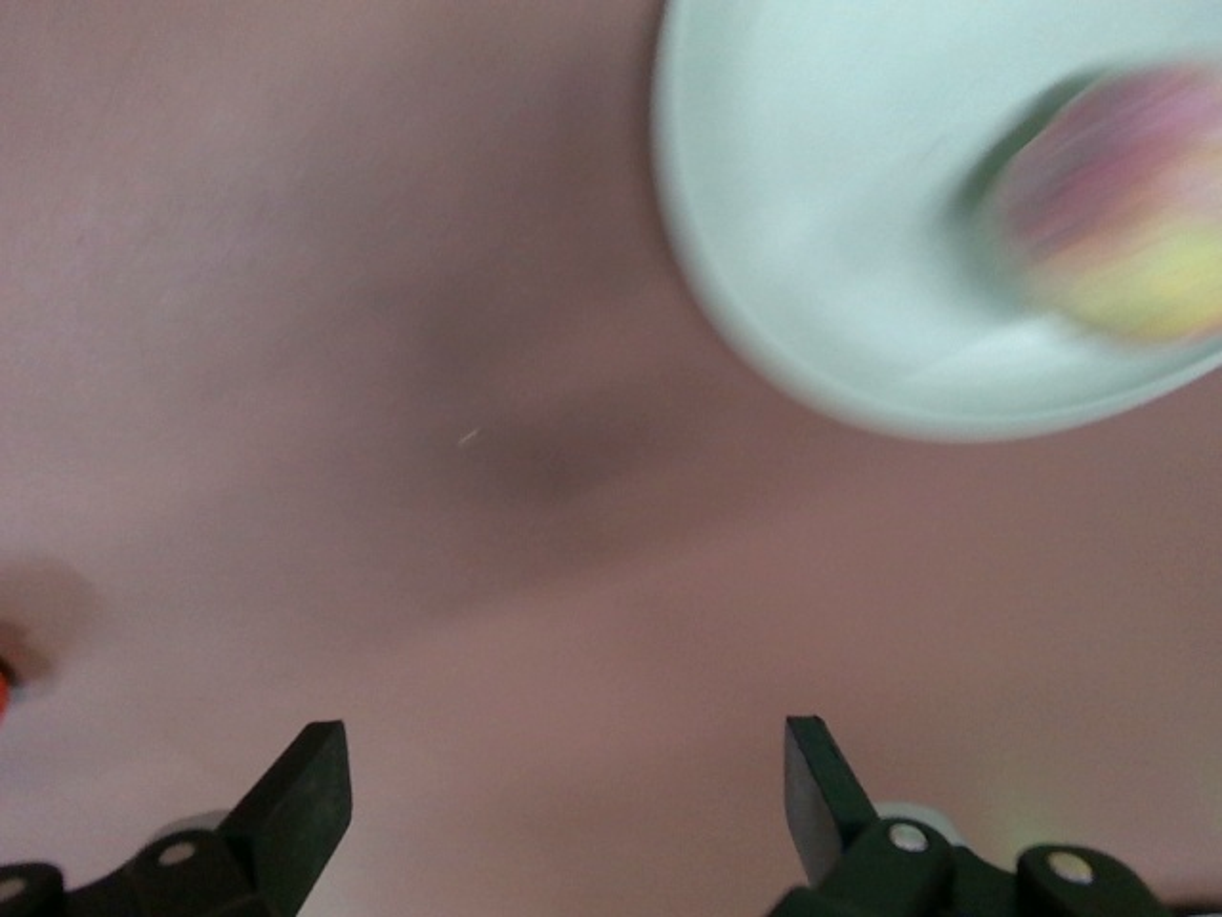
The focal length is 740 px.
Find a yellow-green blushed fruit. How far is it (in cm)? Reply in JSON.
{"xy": [1125, 211], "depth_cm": 19.1}
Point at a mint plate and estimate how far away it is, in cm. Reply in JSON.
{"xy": [821, 193], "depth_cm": 25.3}
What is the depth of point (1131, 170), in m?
0.190
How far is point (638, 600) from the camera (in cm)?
37.8
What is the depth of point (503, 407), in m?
0.319
